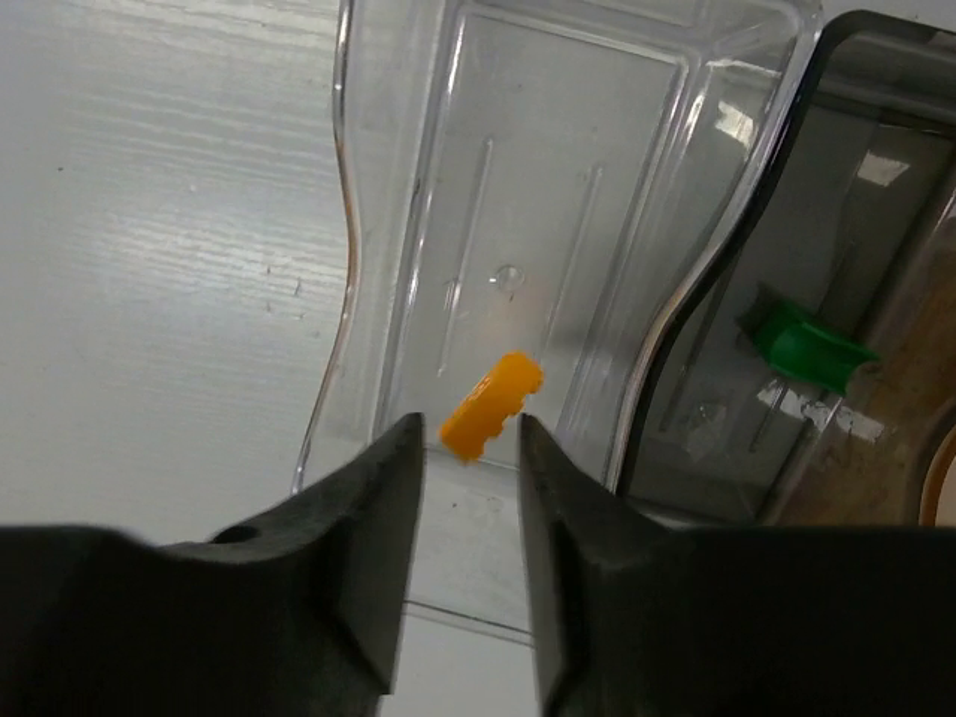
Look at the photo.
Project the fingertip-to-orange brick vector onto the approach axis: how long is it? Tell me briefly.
It's 11 mm.
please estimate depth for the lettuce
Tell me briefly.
I can't find the lettuce in this picture.
